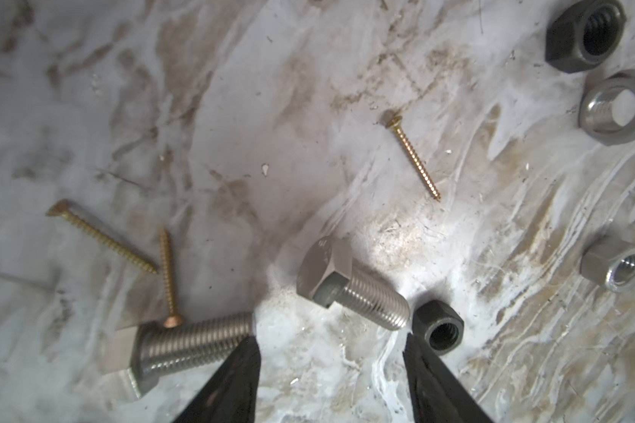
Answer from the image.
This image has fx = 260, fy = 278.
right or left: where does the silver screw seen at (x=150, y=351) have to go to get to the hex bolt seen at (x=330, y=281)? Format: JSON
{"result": "right"}

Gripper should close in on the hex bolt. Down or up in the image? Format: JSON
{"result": "up"}

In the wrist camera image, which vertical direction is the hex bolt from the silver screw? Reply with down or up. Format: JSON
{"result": "up"}

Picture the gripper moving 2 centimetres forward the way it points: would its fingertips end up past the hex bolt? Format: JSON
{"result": true}

